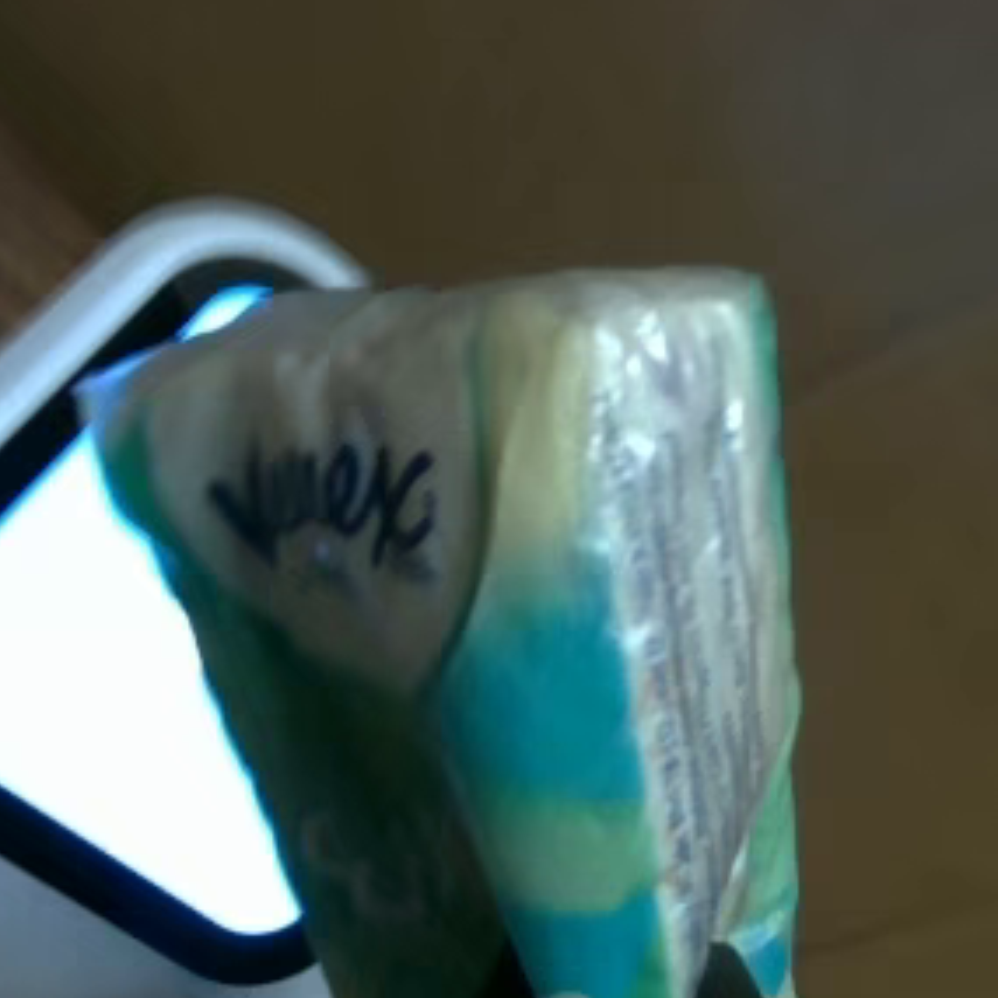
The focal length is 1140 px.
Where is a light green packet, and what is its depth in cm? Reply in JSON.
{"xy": [442, 481], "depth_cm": 6.9}
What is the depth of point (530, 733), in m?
0.069
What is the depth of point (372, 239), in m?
0.249
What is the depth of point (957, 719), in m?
0.269
